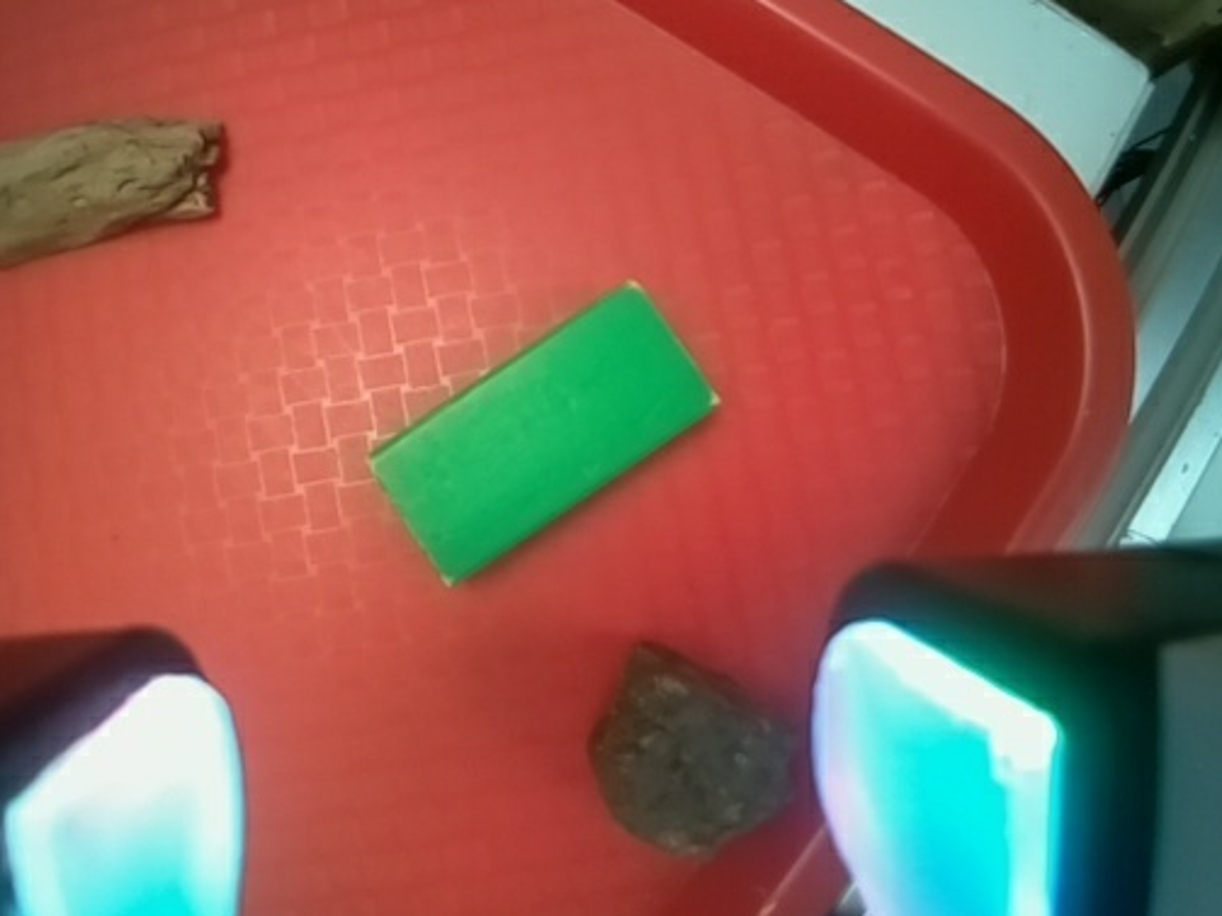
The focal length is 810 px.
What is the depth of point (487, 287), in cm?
16.3
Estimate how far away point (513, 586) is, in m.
0.156
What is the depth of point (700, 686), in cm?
13.1
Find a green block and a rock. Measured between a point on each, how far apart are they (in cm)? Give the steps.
Green block: at (545, 431), depth ≈ 14.7 cm
Rock: at (696, 754), depth ≈ 12.7 cm
Gap in the image plane ≈ 5.7 cm
Depth gap = 14.7 - 12.7 = 2.0 cm
Straight-line distance = √(gap in the image plane² + depth gap²) = √(5.7² + 2.0²) = 6.0 cm
